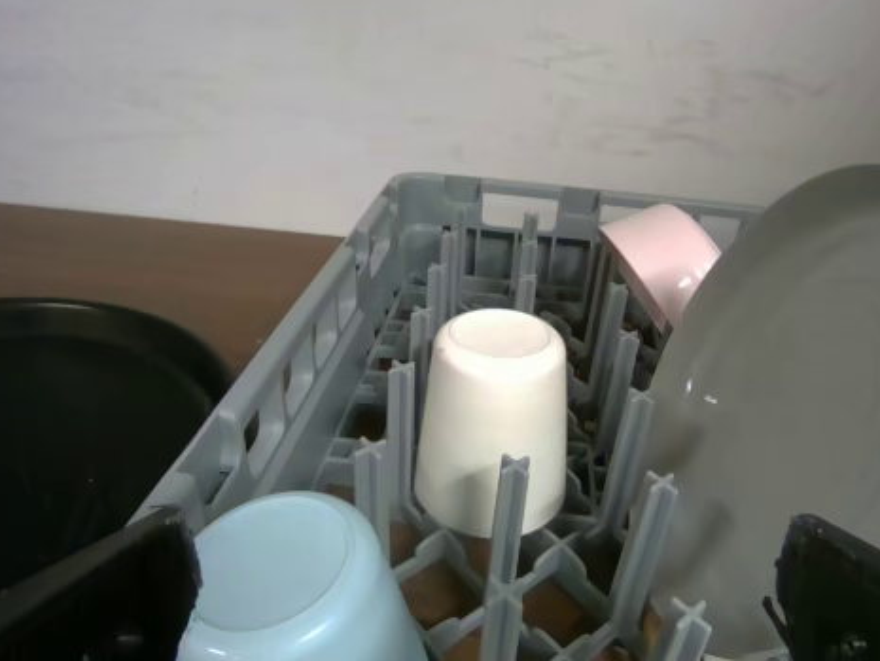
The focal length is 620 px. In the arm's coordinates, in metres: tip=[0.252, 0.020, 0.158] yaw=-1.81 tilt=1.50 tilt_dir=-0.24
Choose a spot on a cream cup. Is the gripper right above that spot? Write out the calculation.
Cream cup: pixel (491, 425)
Where the gripper would land: below the picture
Error right in the picture: about 0.008 m
Error up in the picture: about 0.138 m
Picture right, in the arm's axes = (cos(yaw), sin(yaw)) = (cos(-1.81), sin(-1.81)) = (-0.237, -0.972)
Picture up, in the arm's axes = (-sin(yaw), cos(yaw)) = (0.972, -0.237)
Move = error right * picture right + error up * picture up = 0.008 * (-0.237, -0.972) + 0.138 * (0.972, -0.237) = (0.132, -0.040) m
New position = tip + move = (0.252, 0.020) + (0.132, -0.040) = (0.384, -0.020) m
Length of the move = sqrt(0.132^2 + (-0.040)^2) = 0.138 m
Lined up (within 0.02 m)? 0.138 >= 0.02, so no
